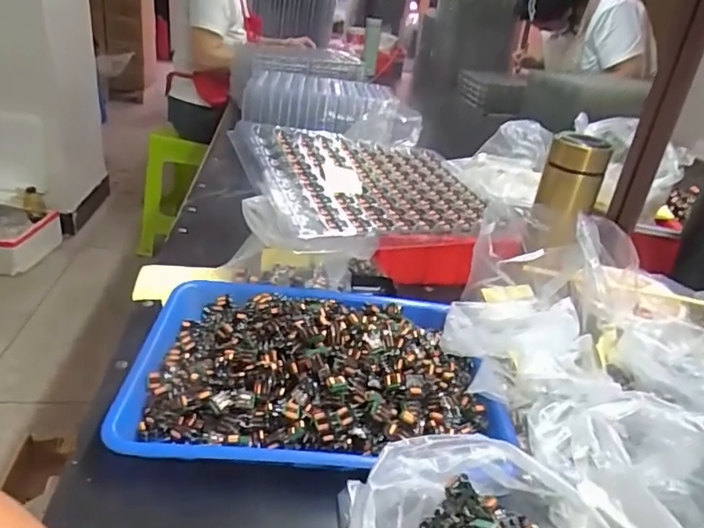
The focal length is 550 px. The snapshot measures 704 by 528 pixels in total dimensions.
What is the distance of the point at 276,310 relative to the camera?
0.509 metres

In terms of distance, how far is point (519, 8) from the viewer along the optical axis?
6.195 feet

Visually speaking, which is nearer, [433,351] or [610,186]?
[433,351]

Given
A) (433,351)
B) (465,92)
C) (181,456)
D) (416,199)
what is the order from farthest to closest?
1. (465,92)
2. (416,199)
3. (433,351)
4. (181,456)

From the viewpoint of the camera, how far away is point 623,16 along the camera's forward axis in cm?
179.1

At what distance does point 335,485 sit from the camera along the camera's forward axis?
42.9 centimetres

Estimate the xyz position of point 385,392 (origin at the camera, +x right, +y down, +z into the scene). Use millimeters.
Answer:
(29, 111, 473)

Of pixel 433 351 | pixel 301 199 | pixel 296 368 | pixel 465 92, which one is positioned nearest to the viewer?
pixel 296 368

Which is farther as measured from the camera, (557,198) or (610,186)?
(610,186)

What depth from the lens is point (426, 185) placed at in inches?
29.97

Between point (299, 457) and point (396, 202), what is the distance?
1.221 feet

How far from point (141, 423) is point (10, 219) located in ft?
5.666

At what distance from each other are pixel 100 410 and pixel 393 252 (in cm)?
35.8

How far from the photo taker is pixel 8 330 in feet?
5.692

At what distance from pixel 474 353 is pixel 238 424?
0.217 metres

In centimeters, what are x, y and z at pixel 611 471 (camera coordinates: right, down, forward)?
(14.0, 11.3, 29.7)

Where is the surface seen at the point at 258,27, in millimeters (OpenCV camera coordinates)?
(-342, -866, 2003)

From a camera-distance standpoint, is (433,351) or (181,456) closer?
(181,456)

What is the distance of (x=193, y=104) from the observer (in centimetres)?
183.6

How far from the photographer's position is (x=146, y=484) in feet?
1.336

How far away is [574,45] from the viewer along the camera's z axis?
190.0 centimetres

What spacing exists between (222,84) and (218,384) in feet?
4.894

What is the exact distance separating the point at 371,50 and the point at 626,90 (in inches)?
45.78
